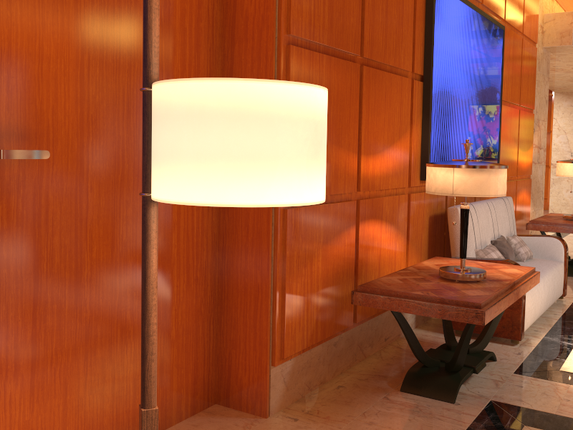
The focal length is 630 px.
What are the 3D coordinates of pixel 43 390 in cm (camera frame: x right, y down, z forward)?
(-92, 67, 247)

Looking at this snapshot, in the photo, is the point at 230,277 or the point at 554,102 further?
the point at 554,102

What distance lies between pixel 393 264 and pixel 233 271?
1.44 m

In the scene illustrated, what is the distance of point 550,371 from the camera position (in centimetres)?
392

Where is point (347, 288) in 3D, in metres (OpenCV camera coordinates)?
(0.36, 0.43, 3.73)

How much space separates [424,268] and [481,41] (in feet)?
8.29

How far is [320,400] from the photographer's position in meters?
3.43

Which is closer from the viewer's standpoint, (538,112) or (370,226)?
(370,226)

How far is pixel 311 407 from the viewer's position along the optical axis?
3.33m

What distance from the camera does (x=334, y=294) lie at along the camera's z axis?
3599 mm

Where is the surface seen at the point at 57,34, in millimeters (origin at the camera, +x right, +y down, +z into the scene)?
(-861, -681, 2389)

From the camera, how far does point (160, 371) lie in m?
3.00

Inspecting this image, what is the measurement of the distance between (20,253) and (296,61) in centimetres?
155

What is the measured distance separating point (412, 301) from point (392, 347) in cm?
121

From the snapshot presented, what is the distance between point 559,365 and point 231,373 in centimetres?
215

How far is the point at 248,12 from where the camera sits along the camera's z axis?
307 centimetres

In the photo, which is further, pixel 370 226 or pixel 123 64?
pixel 370 226

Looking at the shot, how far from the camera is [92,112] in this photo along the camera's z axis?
255 centimetres

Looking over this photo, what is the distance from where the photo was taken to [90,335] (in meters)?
2.64

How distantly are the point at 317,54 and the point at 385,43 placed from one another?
0.86 metres

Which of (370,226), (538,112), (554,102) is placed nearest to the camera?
(370,226)

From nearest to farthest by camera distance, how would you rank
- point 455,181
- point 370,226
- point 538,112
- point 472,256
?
point 455,181, point 370,226, point 472,256, point 538,112

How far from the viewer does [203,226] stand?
318 cm
